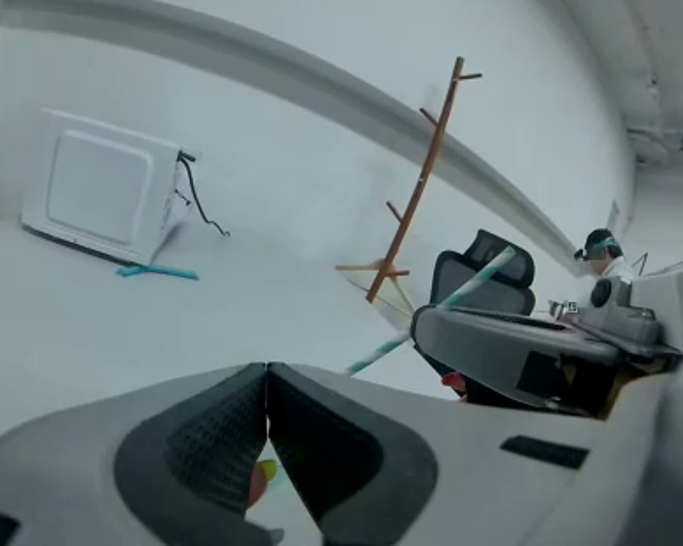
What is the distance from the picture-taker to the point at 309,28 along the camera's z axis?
27.82 inches

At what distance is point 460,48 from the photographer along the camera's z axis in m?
0.98

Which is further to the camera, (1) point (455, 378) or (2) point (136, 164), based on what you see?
(2) point (136, 164)

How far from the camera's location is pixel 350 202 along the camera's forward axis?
1.16 m

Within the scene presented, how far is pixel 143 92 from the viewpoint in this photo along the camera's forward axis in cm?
64.1

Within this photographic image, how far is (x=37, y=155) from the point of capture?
234mm

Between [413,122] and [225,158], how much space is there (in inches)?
32.84

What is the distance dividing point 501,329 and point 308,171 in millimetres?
1025

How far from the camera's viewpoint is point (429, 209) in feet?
4.42

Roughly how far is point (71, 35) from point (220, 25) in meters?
0.63

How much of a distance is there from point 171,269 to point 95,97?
0.84m

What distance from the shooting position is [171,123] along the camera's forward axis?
0.73 metres

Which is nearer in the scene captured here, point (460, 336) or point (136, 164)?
point (460, 336)

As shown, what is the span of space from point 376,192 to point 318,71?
0.57 metres

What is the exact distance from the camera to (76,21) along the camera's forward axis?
39.0 centimetres

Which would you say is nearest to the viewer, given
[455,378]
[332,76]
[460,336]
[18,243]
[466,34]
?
[460,336]

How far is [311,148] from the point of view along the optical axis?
1.00 meters

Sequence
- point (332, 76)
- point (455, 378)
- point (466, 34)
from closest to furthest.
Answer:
point (455, 378) < point (332, 76) < point (466, 34)

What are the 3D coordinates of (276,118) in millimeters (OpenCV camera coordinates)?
(-227, -600, 898)

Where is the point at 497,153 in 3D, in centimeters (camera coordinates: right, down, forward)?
(83.7, -57.6, 127.2)

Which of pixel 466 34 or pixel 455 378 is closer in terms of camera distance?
pixel 455 378

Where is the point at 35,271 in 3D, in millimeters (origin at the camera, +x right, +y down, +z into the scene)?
(-457, 17, 236)

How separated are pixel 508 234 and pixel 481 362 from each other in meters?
1.89
